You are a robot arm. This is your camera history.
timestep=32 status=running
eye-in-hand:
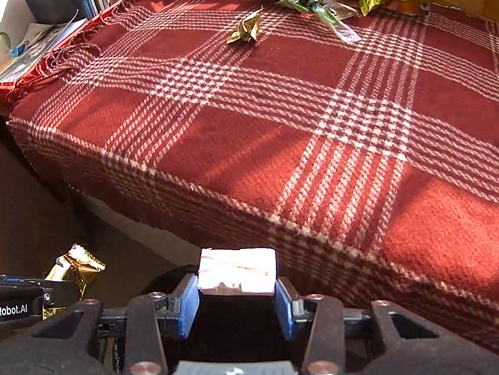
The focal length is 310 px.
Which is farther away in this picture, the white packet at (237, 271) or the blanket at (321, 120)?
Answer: The blanket is deeper.
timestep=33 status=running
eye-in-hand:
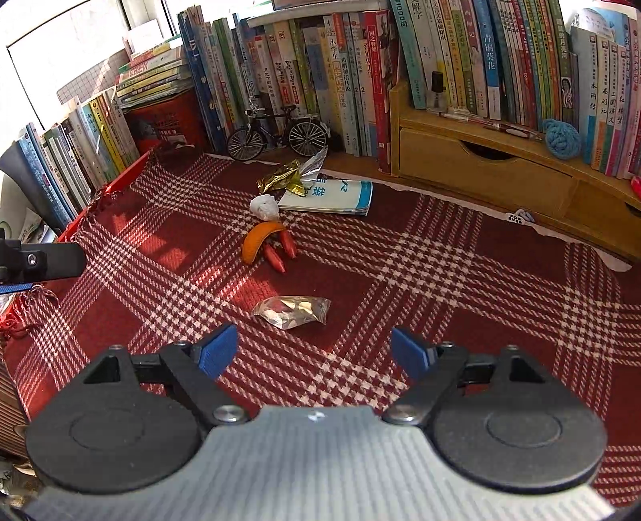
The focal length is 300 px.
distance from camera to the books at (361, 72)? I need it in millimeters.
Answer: 354 mm or so.
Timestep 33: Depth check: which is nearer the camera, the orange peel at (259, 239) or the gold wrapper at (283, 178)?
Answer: The orange peel is closer to the camera.
